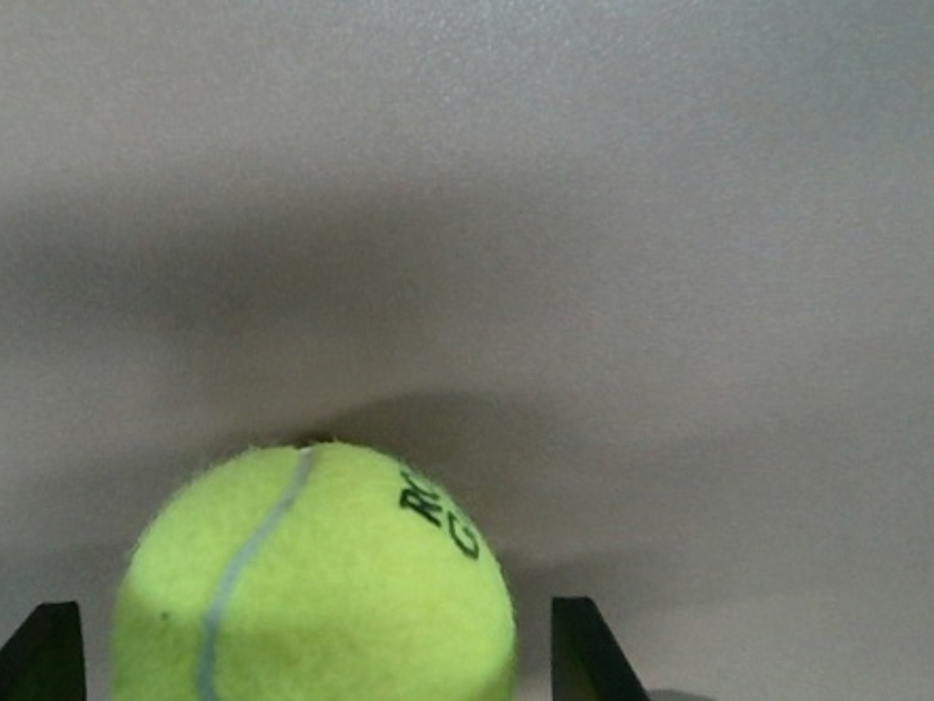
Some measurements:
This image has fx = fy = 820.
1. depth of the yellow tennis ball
approx. 0.115 m
